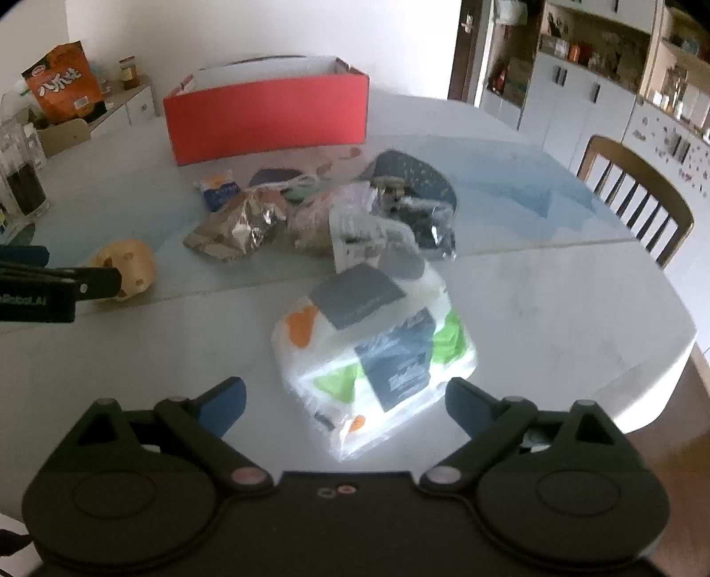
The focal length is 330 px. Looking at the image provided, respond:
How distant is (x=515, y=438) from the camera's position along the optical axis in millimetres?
69

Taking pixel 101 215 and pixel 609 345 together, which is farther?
pixel 101 215

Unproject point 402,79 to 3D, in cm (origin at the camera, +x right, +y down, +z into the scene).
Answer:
(23.6, -97.4, 118.0)

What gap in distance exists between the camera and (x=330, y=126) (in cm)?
39.6

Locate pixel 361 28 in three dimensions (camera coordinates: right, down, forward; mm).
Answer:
(54, -1088, 967)

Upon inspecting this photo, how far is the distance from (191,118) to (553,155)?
2605 mm

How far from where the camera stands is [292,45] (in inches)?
38.31

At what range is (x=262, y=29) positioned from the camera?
2.915ft

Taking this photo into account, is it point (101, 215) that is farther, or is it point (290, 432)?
point (101, 215)

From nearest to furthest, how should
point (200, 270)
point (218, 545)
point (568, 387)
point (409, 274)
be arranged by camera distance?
1. point (218, 545)
2. point (409, 274)
3. point (568, 387)
4. point (200, 270)

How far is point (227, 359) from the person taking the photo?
0.769 feet

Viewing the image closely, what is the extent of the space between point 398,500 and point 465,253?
1.006 ft

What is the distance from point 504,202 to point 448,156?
0.14 meters

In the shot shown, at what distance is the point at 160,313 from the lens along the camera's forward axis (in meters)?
0.26

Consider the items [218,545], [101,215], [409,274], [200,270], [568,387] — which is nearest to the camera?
[218,545]

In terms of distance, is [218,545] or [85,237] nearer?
[218,545]

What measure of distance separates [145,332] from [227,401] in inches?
7.45

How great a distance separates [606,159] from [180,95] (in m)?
1.14

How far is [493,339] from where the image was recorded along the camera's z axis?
256 mm

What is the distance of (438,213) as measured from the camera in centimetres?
27.7

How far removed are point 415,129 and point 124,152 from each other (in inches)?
23.01

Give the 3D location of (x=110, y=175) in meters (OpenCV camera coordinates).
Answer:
(-0.424, -0.230, 0.443)

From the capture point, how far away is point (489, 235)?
1.140ft
